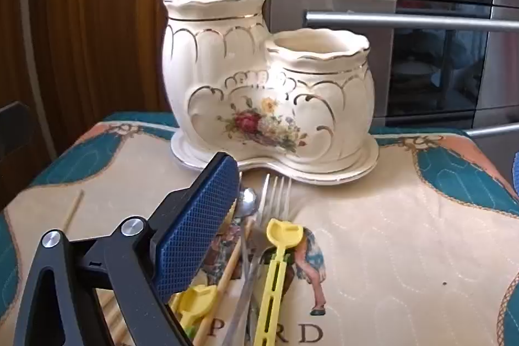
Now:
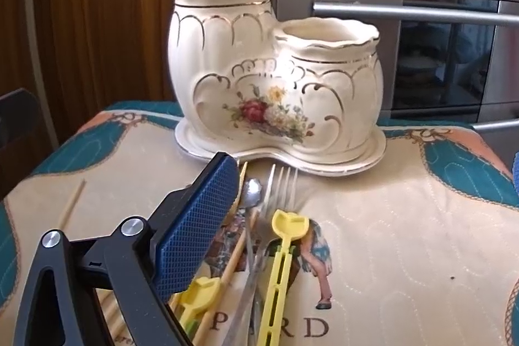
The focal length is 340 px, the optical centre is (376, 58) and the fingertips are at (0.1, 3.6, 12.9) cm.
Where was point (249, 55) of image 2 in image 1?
[241, 67]
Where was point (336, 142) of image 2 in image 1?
[328, 151]
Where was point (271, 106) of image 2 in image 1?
[264, 117]
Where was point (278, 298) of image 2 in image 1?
[273, 305]
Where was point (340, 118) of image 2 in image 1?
[331, 128]
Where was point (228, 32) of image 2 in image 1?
[220, 45]
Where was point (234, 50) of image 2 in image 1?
[227, 63]
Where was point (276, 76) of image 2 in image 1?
[268, 87]
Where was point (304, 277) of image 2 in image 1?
[299, 285]
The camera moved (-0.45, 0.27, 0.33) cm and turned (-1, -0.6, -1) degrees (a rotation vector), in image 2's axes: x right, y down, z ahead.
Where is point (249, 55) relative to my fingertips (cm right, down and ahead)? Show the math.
Match in image 1: (241, 67)
Lens distortion: small
Corrected for the turn = (241, 67) rotated by (1, 0.6, 1) degrees = (245, 59)
Shift in x = 245 - 249 = -4 px, too small to triangulate
Depth: about 22.4 cm
Right of the camera: about -8.8 cm
Down from the camera: about -0.2 cm
From the fingertips = (right, down, depth) - fingertips = (-8.8, -0.2, 22.4) - (0.1, 3.6, 12.9) = (-8.9, -3.8, 9.5) cm
Would closing now pinch that exact spot? no
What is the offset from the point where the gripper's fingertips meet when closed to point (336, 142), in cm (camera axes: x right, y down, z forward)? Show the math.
Match in image 1: (328, 151)
Lens distortion: small
Corrected for the turn = (328, 151) rotated by (1, 0.6, 1) degrees = (330, 144)
Shift in x = 330 - 336 = -6 px, too small to triangulate
Depth: about 23.9 cm
Right of the camera: about -2.9 cm
Down from the camera: about 6.1 cm
From the fingertips = (right, down, depth) - fingertips = (-2.9, 6.1, 23.9) - (0.1, 3.6, 12.9) = (-3.0, 2.5, 11.0) cm
Would closing now pinch that exact spot? no
